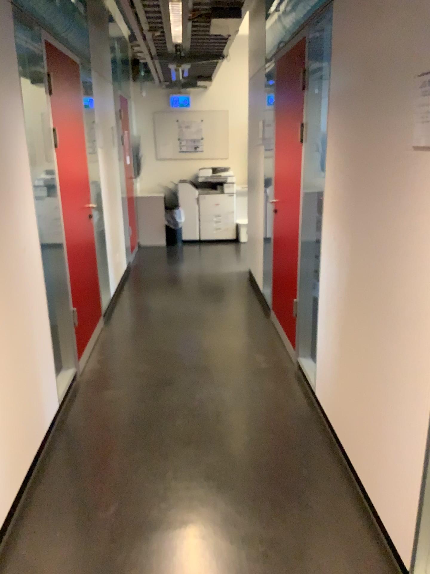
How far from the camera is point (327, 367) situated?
2584mm

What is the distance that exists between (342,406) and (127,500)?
1.09 meters

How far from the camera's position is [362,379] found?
2.05m

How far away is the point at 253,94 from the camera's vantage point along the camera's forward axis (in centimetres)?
473

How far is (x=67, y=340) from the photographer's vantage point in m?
2.97

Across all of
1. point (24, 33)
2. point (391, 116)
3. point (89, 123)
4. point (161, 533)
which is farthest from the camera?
point (89, 123)

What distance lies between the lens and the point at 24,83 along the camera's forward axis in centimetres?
249

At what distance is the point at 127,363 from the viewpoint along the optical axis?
3.47 metres

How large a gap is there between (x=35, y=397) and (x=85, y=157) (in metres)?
2.06

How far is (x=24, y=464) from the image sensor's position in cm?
215

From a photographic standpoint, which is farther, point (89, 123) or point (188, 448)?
point (89, 123)

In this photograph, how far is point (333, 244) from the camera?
2.41 meters

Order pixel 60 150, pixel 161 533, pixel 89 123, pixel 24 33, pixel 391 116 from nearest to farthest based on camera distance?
pixel 391 116
pixel 161 533
pixel 24 33
pixel 60 150
pixel 89 123

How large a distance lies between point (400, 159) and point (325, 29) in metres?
1.26

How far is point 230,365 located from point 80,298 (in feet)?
3.89

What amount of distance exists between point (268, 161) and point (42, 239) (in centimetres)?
253

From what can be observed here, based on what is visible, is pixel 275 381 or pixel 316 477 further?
pixel 275 381

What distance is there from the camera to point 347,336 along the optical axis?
2242mm

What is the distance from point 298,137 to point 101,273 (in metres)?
2.03

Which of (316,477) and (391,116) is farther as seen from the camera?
(316,477)

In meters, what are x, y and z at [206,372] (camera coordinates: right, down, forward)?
(-0.06, 0.63, 3.32)

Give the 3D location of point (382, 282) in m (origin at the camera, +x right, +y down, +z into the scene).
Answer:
(0.63, 0.01, 1.80)

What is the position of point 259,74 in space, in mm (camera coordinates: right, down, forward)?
(424, -1913, 4461)
